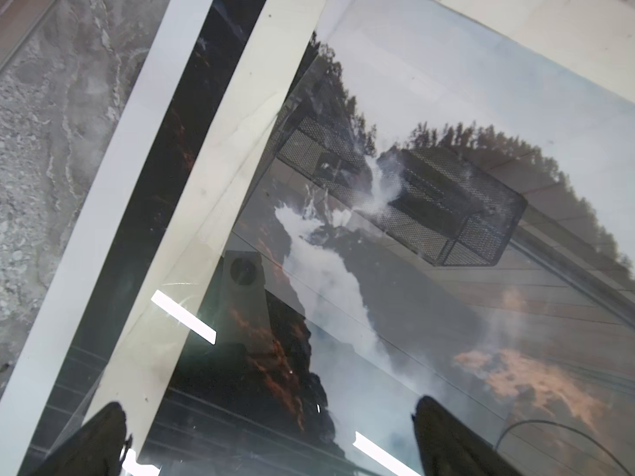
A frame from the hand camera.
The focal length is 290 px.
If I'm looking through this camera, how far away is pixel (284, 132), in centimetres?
13.4 centimetres.
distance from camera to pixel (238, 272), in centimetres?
12.1 centimetres.
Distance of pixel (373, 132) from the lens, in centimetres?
14.5 centimetres.
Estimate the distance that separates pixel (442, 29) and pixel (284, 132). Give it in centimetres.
9.4 centimetres.
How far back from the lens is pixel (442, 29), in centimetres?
16.0 centimetres.
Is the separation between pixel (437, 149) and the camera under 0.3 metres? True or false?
True.
